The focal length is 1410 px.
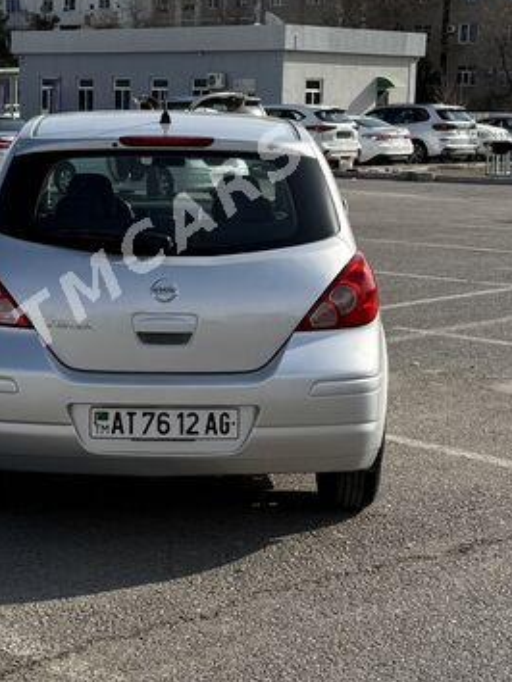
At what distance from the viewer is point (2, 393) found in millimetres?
5145

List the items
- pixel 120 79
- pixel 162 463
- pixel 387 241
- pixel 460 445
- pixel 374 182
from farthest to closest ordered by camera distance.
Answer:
pixel 120 79 > pixel 374 182 > pixel 387 241 > pixel 460 445 > pixel 162 463

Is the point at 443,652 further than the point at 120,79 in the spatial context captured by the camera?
No

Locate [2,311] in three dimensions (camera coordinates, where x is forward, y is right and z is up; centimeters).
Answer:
(527, -96, 11)

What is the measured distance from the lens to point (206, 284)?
523 cm

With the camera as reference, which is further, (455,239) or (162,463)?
(455,239)

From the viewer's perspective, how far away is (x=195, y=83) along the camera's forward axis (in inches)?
2179

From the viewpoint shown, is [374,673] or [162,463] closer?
[374,673]

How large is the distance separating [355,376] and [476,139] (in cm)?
3944

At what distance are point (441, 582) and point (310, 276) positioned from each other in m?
1.23

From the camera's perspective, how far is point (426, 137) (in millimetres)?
43253

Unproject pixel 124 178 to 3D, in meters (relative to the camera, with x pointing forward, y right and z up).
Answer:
(5.58, -0.53, 0.65)

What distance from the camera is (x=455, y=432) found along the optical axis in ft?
24.2

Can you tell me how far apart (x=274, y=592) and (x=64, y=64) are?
57451 millimetres

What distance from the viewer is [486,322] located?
1115 cm

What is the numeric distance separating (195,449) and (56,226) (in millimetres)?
1050

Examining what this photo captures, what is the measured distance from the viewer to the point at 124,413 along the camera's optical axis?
514cm

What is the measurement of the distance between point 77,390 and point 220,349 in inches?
21.5

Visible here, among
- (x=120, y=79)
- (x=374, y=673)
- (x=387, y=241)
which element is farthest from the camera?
(x=120, y=79)

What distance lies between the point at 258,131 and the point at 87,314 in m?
1.19

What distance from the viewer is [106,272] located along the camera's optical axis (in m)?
5.26

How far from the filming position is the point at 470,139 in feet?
142

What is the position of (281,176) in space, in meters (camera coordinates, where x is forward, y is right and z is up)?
(5.64, 0.10, 0.66)
